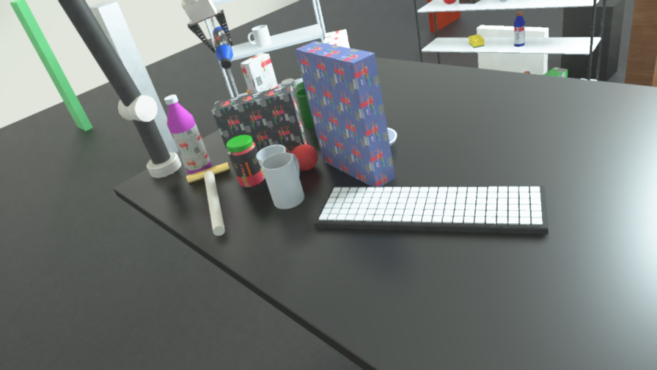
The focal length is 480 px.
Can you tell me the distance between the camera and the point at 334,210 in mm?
988

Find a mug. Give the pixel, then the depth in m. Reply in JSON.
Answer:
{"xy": [283, 180], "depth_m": 1.021}

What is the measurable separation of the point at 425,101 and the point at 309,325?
80.8 cm

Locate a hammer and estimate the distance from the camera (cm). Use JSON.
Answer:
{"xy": [212, 193], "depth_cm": 113.5}

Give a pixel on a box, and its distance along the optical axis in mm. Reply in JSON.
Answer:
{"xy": [262, 118], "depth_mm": 1208}

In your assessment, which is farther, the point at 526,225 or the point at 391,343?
the point at 526,225

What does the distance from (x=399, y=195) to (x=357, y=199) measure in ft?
0.28

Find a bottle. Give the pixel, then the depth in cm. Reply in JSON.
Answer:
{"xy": [186, 137], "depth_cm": 123.1}

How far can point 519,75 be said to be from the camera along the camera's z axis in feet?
4.52

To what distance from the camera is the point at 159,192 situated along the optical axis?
1.25m

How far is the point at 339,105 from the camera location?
3.312 feet

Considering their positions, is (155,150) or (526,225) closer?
(526,225)

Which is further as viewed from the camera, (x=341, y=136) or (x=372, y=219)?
(x=341, y=136)

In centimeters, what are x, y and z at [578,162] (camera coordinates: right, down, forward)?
(50.8, -4.5, 97.5)

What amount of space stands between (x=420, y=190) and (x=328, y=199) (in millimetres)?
194

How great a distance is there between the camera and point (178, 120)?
3.966ft

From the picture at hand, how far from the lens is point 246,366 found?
65.96 inches

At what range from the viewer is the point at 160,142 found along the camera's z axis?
129.4 centimetres

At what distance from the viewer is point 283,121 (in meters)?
1.22

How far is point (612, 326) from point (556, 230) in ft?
0.68

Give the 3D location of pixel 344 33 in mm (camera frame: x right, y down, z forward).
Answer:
(45, -429, 1360)
